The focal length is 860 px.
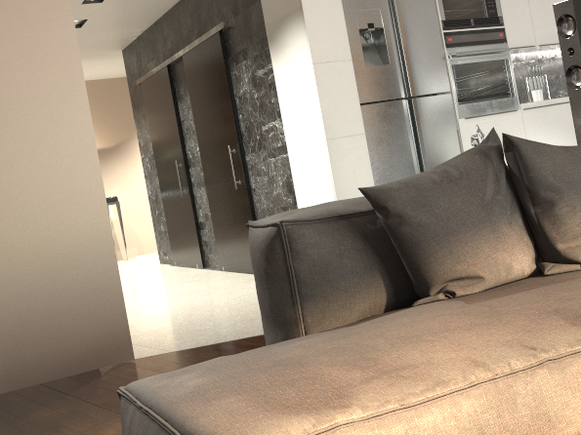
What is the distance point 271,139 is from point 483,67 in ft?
5.61

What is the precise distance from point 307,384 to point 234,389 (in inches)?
6.0

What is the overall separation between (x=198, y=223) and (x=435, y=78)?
124 inches

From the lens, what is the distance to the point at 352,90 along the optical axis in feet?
18.9

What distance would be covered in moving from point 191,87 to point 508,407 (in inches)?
256

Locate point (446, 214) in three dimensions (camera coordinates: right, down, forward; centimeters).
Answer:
(39, -1, 214)

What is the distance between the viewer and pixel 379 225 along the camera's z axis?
2271 millimetres

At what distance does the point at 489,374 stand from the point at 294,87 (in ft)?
14.9

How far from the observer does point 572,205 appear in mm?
2201

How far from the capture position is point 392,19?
605 centimetres

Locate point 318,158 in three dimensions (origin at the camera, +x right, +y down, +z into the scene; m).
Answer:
(0.19, -0.40, 5.77)

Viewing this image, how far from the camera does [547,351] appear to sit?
63.0 inches

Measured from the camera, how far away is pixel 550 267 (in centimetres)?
217

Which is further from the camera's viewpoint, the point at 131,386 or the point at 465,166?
the point at 465,166

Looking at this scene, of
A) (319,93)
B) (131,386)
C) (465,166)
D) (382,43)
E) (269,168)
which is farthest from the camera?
(269,168)

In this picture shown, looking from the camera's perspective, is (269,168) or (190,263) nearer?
(269,168)

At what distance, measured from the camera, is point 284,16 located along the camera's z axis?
19.2 ft

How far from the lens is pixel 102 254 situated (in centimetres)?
433

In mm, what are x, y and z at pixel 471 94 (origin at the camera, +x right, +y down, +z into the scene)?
(1357, -928, 6386)

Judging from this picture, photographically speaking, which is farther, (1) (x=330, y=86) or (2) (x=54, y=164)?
(1) (x=330, y=86)

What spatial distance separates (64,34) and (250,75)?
7.99ft

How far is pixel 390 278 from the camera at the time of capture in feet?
7.31

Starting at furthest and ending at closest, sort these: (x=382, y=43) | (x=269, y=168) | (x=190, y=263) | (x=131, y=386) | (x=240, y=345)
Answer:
1. (x=190, y=263)
2. (x=269, y=168)
3. (x=382, y=43)
4. (x=240, y=345)
5. (x=131, y=386)
